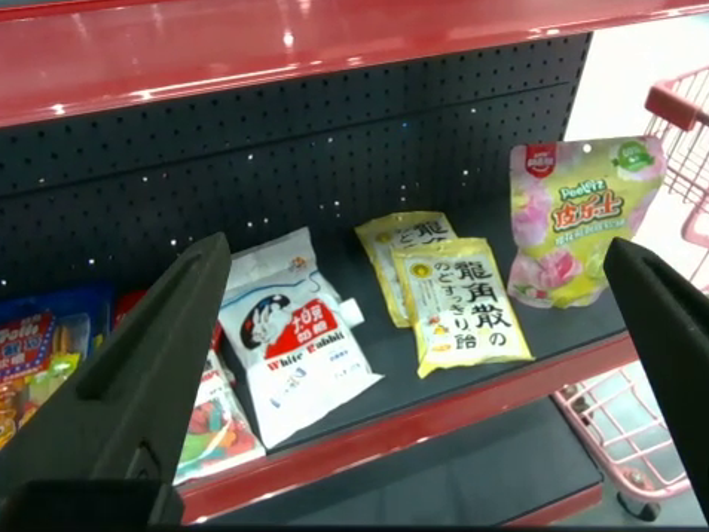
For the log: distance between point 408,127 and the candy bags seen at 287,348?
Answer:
about 0.322 metres
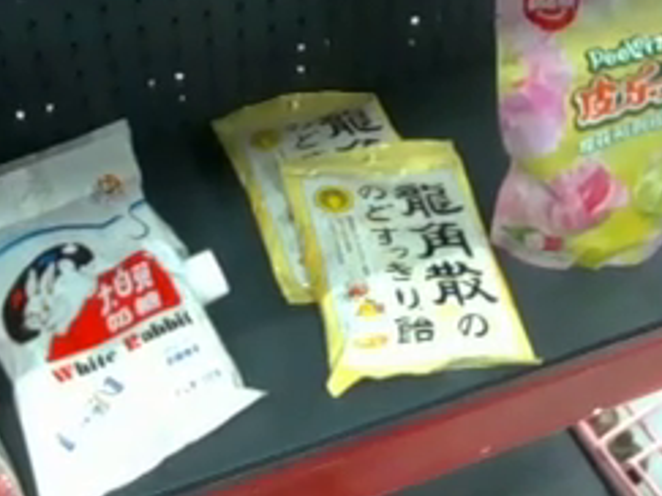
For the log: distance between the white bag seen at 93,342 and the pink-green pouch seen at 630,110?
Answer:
about 0.354 metres
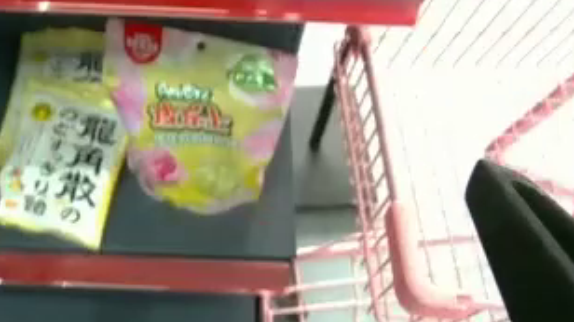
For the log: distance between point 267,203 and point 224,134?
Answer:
about 0.134 metres
